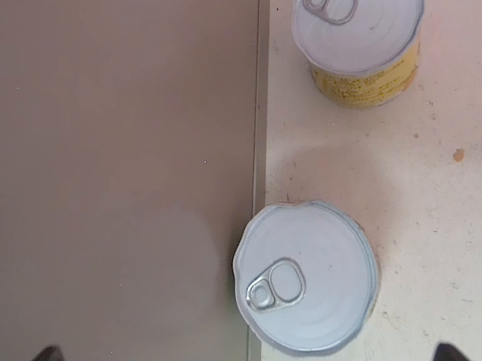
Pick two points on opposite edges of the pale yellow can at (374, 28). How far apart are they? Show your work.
Physical size ≈ 7.1 cm
Endpoints: (293, 21), (419, 33)
Size in the image = √((419 - 293)² + (33 - 21)²) = 127 px
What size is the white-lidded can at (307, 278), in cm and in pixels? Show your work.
Physical size ≈ 7.4 cm
Endpoints: (235, 285), (378, 272)
Size in the image = √((378 - 235)² + (285 - 272)²) = 144 px
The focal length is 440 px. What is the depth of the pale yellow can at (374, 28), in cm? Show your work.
Depth = focal length × physical size / size in the image = 440 × 7.1 / 127 = 24.6 cm
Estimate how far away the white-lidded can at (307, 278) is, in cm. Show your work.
Depth = focal length × physical size / size in the image = 440 × 7.4 / 144 = 22.6 cm
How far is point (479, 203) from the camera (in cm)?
25.9
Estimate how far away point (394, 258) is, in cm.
26.7
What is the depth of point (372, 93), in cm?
27.2
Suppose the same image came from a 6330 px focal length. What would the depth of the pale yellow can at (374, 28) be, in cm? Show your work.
Depth = focal length × physical size / size in the image = 6330 × 7.1 / 127 = 353.9 cm
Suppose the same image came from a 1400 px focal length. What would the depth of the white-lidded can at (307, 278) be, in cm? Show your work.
Depth = focal length × physical size / size in the image = 1400 × 7.4 / 144 = 71.9 cm
